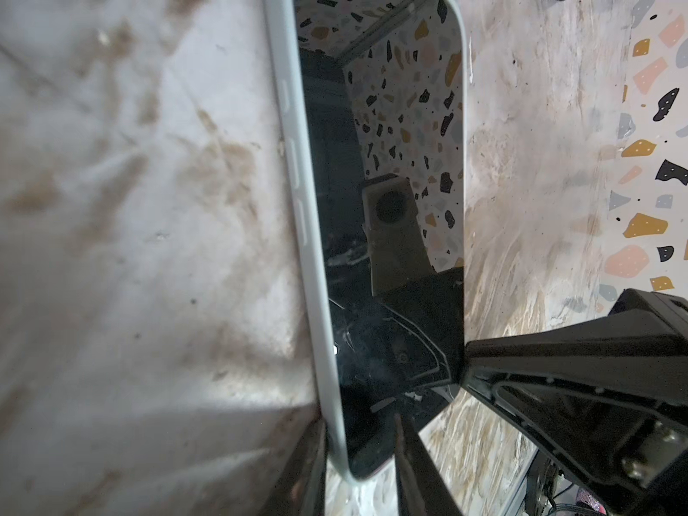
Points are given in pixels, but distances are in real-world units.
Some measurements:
Measured point to point, the spot at pixel (526, 221) and the spot at pixel (252, 198) are 20.3 centimetres apart.
Relative to the camera, the spot at pixel (578, 23) sits at a depth of 24.0 centimetres.
From the viewpoint of this photo, the spot at pixel (468, 84) is 13.7 centimetres away.
The vector from the spot at pixel (468, 84) to the spot at pixel (566, 20) has a length of 16.5 centimetres.
